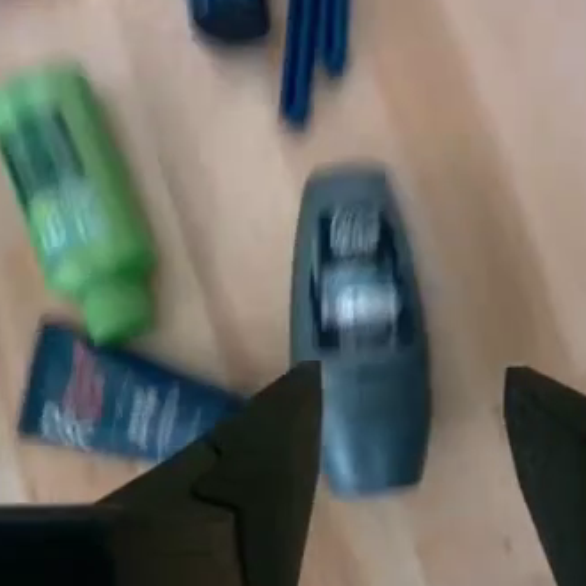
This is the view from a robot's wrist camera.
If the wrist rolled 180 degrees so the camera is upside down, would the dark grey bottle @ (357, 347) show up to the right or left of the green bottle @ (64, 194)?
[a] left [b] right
a
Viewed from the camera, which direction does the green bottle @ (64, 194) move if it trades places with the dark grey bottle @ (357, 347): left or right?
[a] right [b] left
a
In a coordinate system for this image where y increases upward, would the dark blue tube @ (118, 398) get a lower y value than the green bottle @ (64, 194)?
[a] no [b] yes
b
